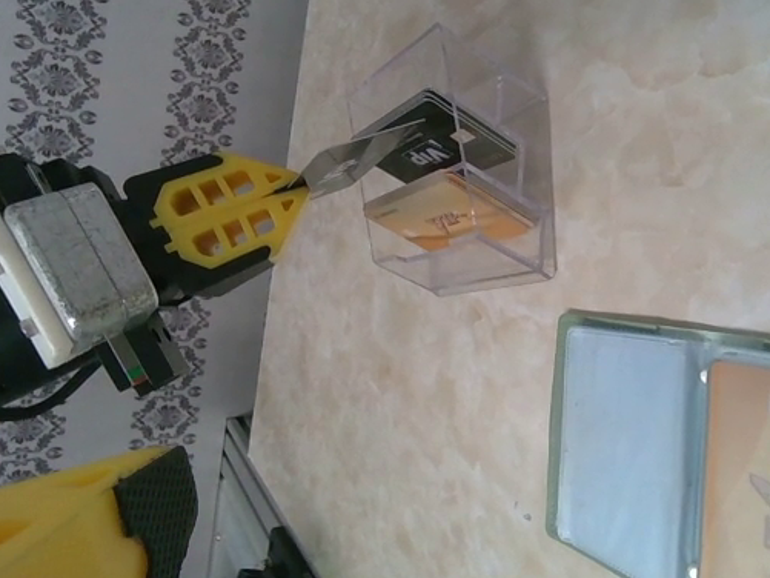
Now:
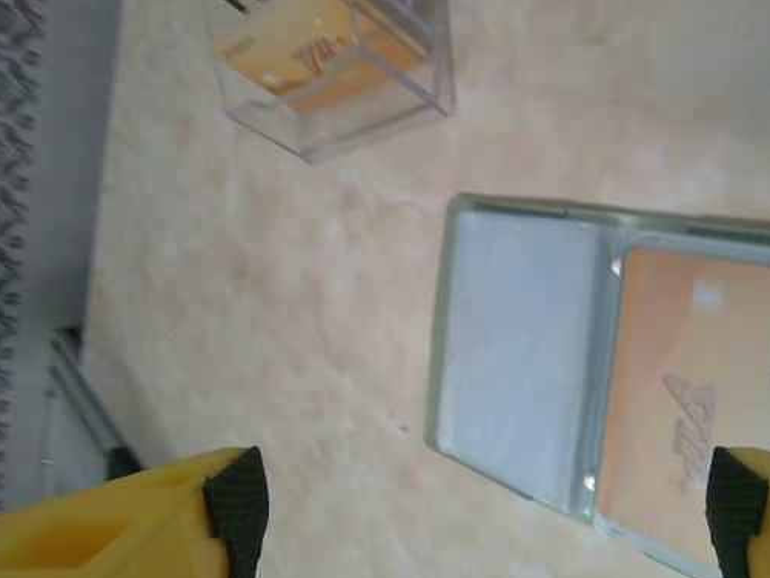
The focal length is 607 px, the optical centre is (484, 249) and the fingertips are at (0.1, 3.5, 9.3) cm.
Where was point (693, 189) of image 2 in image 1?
[767, 310]
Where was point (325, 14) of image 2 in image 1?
[452, 199]
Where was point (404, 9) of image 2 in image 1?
[515, 193]
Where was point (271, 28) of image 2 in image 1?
[410, 203]
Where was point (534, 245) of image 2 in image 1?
[633, 356]
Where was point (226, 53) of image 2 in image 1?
[375, 216]
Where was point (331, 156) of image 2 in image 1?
[456, 292]
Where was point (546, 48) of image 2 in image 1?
[635, 188]
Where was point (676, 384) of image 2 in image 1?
[761, 483]
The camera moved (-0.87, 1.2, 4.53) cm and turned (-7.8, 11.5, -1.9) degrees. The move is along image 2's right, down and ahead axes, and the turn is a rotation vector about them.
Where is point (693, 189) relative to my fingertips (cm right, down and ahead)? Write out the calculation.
Same point in image 1: (767, 310)
Lens distortion: small
Corrected for the turn = (767, 310) rotated by (7.8, -11.5, 1.9) degrees = (628, 232)
Disparity in x = 628 - 693 = -65 px
Pixels from centre = 628 - 484 = 144 px
Depth = (focal length * move right - pixels from centre * move ahead) / disparity = (607 * (-0.87) - 144 * 4.53) / (-65) = (-528.09 - 652.32) / (-65) = -1180.41 / (-65) = 18.2 cm
Right of the camera = (x - centre x) * depth / focal length = (693 - 484) * 18.2 / 607 = 6.3 cm
Down from the camera = (y - centre y) * depth / focal length = (189 - 249) * 18.2 / 607 = -1.8 cm
From the fingertips = (right, down, depth) - fingertips = (6.3, -1.8, 18.2) - (0.1, 3.5, 9.3) = (6.2, -5.3, 8.9) cm
Between the fingers? no
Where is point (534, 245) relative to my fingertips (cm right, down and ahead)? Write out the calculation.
Same point in image 1: (633, 356)
Lens distortion: small
Corrected for the turn = (633, 356) rotated by (7.8, -11.5, 1.9) degrees = (505, 273)
Disparity in x = 505 - 534 = -29 px
Pixels from centre = 505 - 484 = 21 px
Depth = (focal length * move right - pixels from centre * move ahead) / disparity = (607 * (-0.87) - 21 * 4.53) / (-29) = (-528.09 - 95.13) / (-29) = -623.22 / (-29) = 21.5 cm
Right of the camera = (x - centre x) * depth / focal length = (534 - 484) * 21.5 / 607 = 1.8 cm
Down from the camera = (y - centre y) * depth / focal length = (245 - 249) * 21.5 / 607 = -0.1 cm
From the fingertips = (right, down, depth) - fingertips = (1.8, -0.1, 21.5) - (0.1, 3.5, 9.3) = (1.7, -3.6, 12.2) cm
Between the fingers? no
